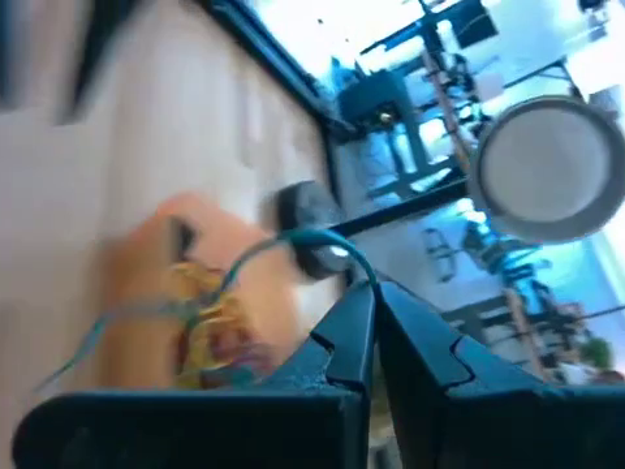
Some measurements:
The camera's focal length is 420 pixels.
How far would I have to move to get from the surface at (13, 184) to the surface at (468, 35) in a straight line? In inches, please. 162.0 in
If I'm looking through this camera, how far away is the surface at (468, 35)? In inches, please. 143.7 in
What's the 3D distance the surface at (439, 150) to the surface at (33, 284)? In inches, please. 142.8 in
